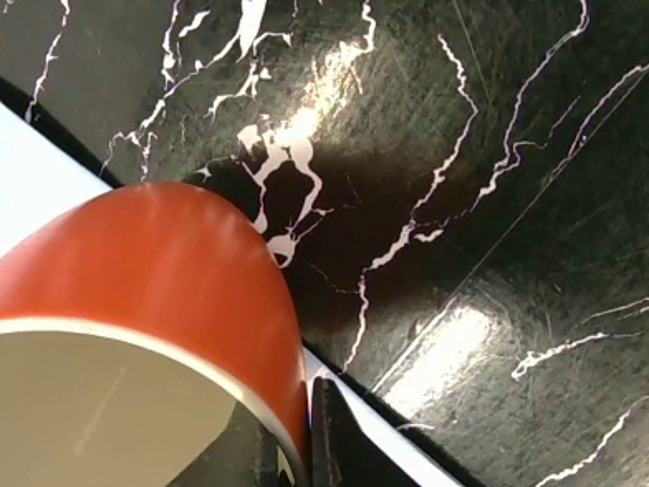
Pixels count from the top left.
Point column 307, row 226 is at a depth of 19.5 cm.
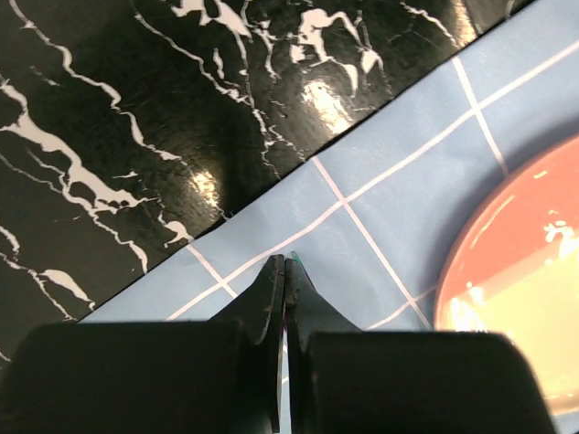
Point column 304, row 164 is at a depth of 18.0 cm.
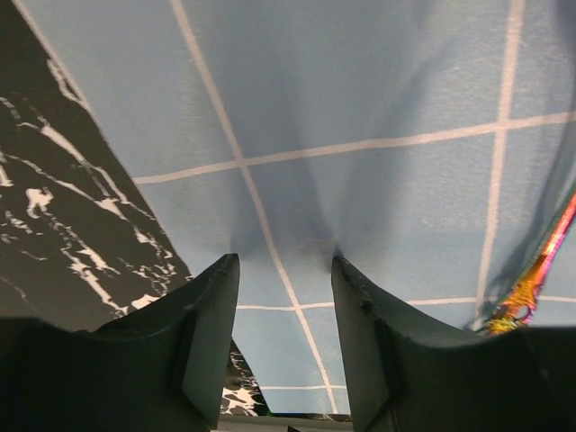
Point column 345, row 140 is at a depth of 11.2 cm.
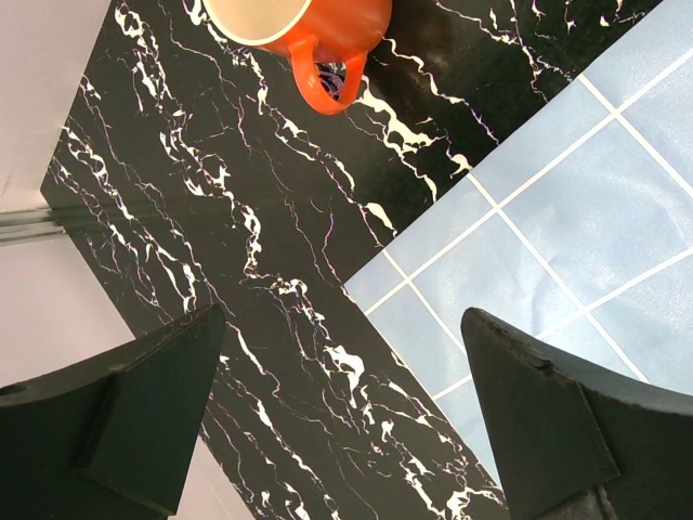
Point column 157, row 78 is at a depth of 39.7 cm.
